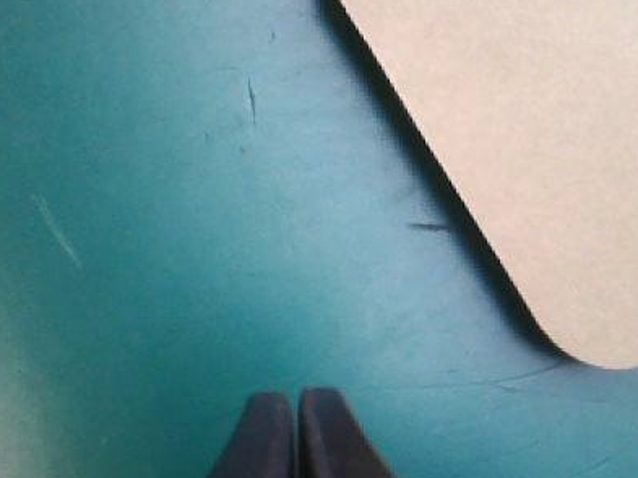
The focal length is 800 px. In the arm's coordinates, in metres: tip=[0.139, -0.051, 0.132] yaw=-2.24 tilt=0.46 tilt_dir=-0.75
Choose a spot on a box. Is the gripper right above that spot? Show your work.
Box: at (585, 99)
Where the gripper would land: (285, 408)
Error right in the picture ≈ 0.072 m
Error up in the picture ≈ 0.067 m
Picture right, in the arm's axes = (cos(yaw), sin(yaw)) = (cos(-2.24), sin(-2.24)) = (-0.620, -0.784)
Picture up, in the arm's axes = (-sin(yaw), cos(yaw)) = (0.784, -0.620)
Move = error right × picture right + error up × picture up = 0.072 × (-0.620, -0.784) + 0.067 × (0.784, -0.620) = (0.008, -0.098) m
New position = tip + move = (0.139, -0.051) + (0.008, -0.098) = (0.147, -0.149) m
Distance to move = √(0.008² + (-0.098)²) = 0.098 m
Lined up (within 0.02 m)? 0.098 ≥ 0.02, so no
